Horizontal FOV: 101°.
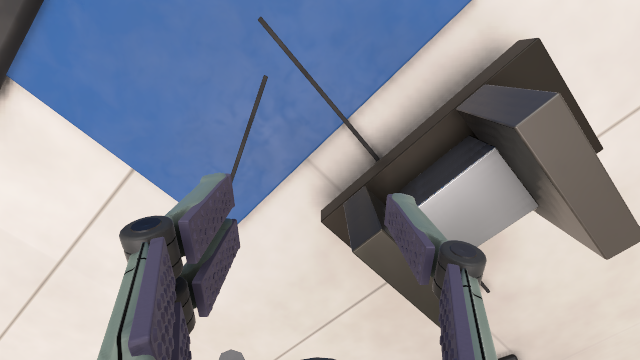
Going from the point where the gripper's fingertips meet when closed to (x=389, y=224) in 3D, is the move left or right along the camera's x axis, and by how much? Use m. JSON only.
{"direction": "right", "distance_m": 0.040}

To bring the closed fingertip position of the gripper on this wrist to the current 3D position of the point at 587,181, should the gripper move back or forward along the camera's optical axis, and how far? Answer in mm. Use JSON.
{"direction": "forward", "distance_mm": 77}

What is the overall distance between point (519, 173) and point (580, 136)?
6.9 cm

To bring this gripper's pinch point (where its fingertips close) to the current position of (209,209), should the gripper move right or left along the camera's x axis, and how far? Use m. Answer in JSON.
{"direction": "left", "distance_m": 0.040}

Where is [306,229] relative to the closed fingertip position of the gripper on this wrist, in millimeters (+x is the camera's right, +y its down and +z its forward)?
(-17, 57, 288)

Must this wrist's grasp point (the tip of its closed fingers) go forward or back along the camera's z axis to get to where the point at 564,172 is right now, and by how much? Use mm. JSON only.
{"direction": "forward", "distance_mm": 74}

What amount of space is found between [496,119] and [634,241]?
168 millimetres

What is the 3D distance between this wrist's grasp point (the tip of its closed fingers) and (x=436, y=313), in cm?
21.1

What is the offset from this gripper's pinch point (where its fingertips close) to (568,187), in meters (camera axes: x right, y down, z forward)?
(0.200, -0.015, 0.079)

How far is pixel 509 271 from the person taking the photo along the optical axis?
45.5 centimetres

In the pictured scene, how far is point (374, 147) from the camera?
1.203ft

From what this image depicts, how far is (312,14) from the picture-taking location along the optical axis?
0.975ft

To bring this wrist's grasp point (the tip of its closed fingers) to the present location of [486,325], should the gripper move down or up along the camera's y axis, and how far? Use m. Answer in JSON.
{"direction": "down", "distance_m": 0.018}

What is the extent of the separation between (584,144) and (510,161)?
0.059m

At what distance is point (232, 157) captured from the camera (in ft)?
1.191

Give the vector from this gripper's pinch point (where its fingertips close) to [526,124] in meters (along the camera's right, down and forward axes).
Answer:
(0.152, -0.061, 0.059)

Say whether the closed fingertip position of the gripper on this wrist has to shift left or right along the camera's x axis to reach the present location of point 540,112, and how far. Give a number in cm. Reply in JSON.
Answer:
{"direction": "right", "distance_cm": 15.9}

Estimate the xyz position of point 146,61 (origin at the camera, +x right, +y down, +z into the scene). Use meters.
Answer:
(-0.206, -0.141, 0.315)

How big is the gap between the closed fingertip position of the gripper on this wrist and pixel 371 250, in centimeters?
12.0

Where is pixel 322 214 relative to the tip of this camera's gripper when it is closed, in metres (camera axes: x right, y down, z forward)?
(0.007, 0.024, 0.221)
